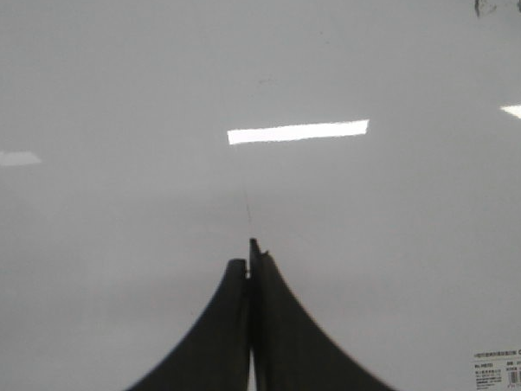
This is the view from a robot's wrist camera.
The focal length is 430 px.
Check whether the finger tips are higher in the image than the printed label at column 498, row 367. yes
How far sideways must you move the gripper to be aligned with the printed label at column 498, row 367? 6.6 inches right
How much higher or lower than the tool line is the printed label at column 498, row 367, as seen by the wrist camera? 6.1 inches down
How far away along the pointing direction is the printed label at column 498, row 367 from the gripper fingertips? approximately 5.1 inches
